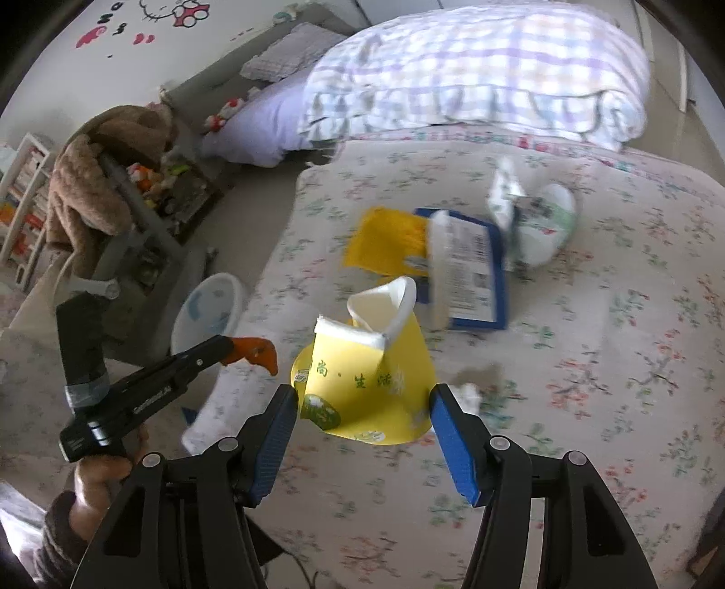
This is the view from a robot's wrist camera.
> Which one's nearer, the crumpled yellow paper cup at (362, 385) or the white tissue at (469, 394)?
the crumpled yellow paper cup
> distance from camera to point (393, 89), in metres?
roughly 0.333 m
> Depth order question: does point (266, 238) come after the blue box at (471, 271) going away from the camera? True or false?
true
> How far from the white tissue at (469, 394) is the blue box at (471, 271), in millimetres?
roughly 89 mm
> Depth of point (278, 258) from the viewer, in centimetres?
roughly 37.9 cm
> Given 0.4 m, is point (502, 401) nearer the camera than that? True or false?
true
